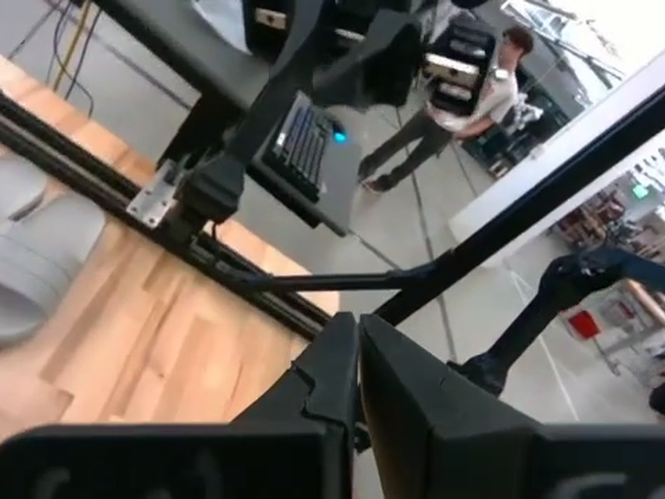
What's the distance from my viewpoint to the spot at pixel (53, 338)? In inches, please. about 19.9 inches
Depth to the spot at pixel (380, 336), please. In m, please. about 0.090 meters
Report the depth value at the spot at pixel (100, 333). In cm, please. about 55.0 centimeters
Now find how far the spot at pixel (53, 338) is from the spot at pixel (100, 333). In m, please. about 0.056 meters
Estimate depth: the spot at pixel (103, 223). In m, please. about 0.608 meters
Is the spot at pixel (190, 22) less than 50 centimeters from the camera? no
